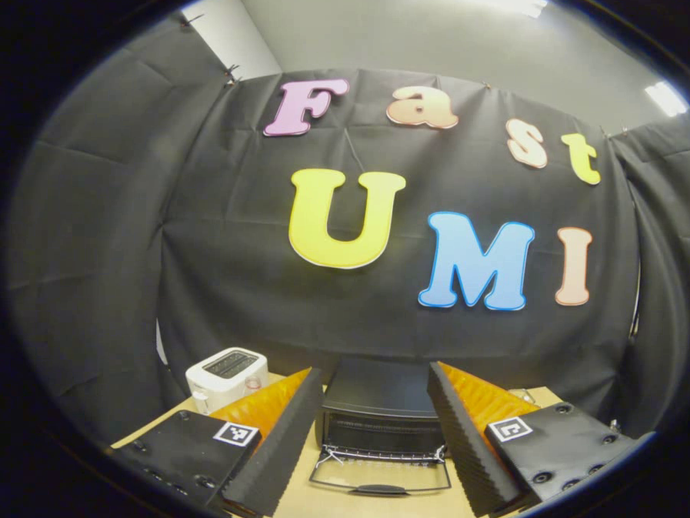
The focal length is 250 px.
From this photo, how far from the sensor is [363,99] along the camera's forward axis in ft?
2.427

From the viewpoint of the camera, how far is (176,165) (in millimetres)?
718

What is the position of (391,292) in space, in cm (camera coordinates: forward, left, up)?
(69.7, -13.3, -10.9)

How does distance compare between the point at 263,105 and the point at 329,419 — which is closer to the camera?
the point at 329,419

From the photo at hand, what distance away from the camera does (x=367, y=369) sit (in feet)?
1.747

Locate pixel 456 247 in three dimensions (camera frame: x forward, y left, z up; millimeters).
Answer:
(667, -325, 38)

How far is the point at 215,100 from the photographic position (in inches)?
31.46

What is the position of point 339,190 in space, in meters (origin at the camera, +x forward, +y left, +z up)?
(0.739, 0.019, 0.241)

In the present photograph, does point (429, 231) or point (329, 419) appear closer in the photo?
point (329, 419)

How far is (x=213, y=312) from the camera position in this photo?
0.757 m

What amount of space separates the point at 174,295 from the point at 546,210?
1.378 meters

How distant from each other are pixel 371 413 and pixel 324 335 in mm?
385

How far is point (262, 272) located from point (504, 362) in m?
0.861

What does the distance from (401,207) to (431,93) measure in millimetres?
569

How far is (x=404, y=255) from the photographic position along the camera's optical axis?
69.5cm

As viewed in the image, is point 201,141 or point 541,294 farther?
point 201,141

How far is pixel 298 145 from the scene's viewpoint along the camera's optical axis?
2.506 ft

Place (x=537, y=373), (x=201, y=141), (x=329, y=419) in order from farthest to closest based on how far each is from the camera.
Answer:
(x=201, y=141), (x=537, y=373), (x=329, y=419)

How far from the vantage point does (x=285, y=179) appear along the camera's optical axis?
75.8 cm

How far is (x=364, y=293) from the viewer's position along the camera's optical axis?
2.311ft

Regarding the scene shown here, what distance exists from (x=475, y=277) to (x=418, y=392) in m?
0.417

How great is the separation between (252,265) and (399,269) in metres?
0.455

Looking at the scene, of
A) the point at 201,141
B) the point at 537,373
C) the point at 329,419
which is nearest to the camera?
the point at 329,419
